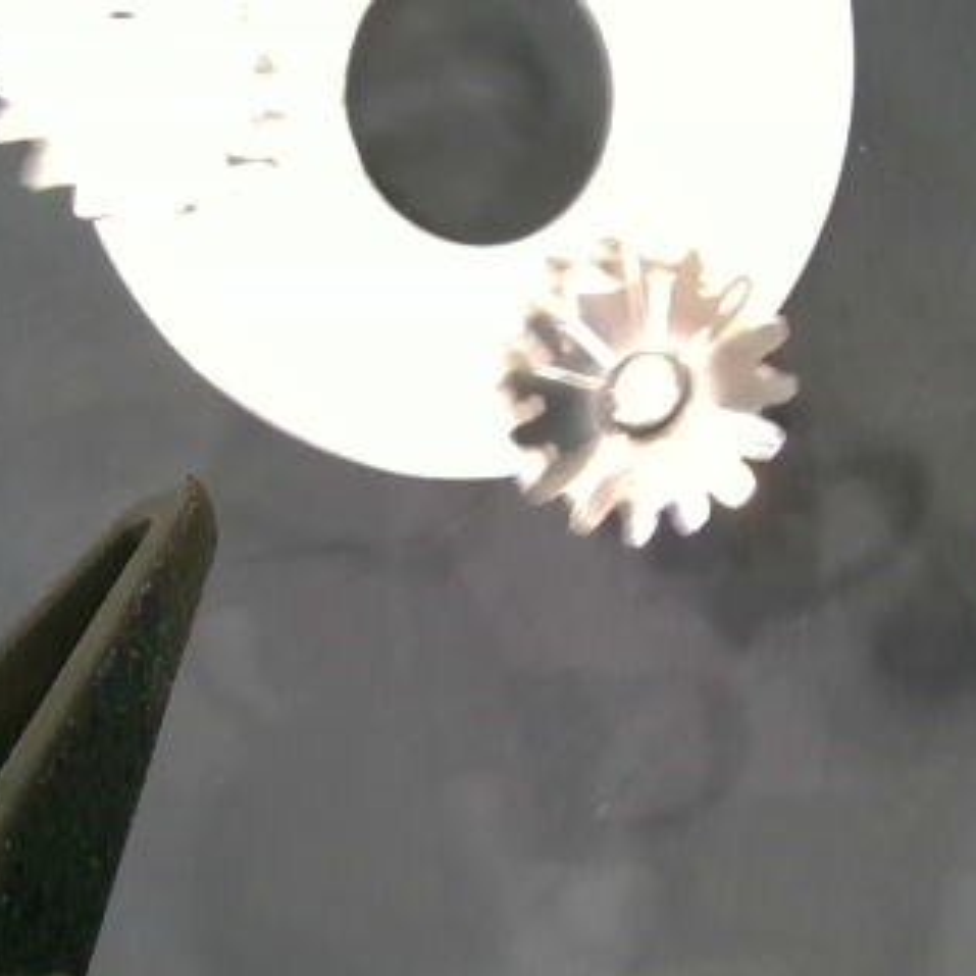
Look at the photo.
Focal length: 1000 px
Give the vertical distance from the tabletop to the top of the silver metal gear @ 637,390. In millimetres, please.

Its top is 44 millimeters up.

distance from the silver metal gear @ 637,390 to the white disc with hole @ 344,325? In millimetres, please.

Roughly 57 millimeters.

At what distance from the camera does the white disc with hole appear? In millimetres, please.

184 millimeters, roughly.

